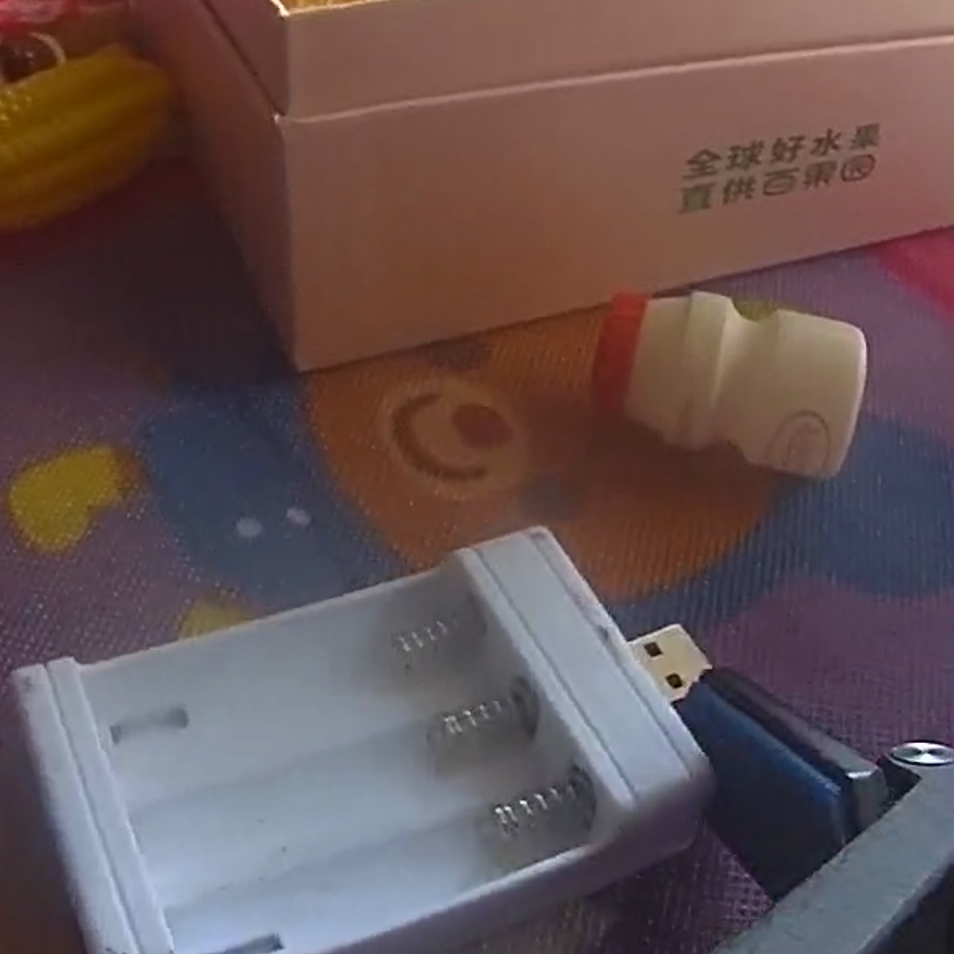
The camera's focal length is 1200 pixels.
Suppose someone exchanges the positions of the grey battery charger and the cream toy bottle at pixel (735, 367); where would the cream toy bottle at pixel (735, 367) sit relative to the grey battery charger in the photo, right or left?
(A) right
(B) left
B

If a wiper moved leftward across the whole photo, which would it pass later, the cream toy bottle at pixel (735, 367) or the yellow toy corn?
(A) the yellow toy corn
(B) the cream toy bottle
A

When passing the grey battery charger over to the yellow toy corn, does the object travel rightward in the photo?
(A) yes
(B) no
B

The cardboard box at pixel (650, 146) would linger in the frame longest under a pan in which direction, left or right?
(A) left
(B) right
B

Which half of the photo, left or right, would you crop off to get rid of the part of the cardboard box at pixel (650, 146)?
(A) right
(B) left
A

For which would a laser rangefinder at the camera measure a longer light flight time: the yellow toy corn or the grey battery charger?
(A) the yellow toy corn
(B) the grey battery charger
A

